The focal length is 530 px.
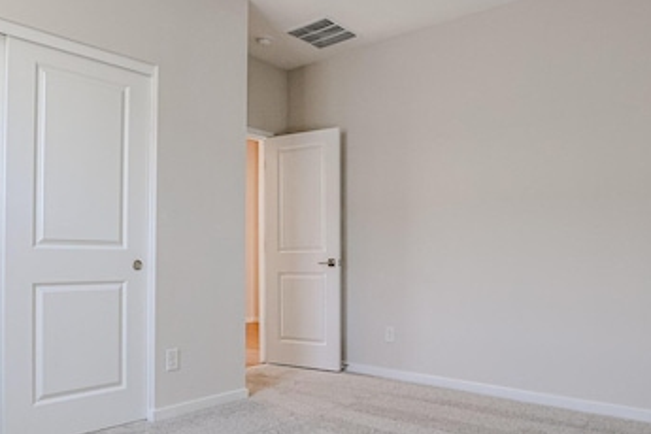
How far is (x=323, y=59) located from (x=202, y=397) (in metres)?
3.12

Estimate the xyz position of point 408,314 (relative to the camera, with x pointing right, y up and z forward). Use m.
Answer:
(0.68, -0.80, 4.21)

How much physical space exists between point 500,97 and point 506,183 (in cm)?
63

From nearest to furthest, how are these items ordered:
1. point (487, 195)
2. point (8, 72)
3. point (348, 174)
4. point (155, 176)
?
1. point (8, 72)
2. point (155, 176)
3. point (487, 195)
4. point (348, 174)

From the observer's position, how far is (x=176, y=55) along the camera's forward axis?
3.38 metres

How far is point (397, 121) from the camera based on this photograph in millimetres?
4422

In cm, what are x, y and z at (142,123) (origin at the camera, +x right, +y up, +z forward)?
(-108, 54, 322)

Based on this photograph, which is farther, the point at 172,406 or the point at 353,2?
the point at 353,2

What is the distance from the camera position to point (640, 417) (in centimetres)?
307

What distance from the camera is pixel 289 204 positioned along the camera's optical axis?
16.0ft

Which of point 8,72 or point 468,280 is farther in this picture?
point 468,280

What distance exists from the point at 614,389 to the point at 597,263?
81 centimetres

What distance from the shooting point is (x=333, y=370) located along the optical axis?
4.45 meters

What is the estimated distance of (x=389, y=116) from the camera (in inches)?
176

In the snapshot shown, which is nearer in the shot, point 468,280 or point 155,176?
point 155,176

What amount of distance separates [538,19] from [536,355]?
2307 millimetres

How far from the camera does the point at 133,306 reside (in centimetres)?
309

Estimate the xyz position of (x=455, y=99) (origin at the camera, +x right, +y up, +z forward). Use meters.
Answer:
(1.00, 0.89, 4.09)

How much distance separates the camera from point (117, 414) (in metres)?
2.96

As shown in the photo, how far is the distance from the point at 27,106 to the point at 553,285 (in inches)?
130

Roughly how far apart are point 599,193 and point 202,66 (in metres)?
2.68

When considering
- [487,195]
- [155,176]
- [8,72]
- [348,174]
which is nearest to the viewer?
[8,72]

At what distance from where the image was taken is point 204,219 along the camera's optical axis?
11.3 feet
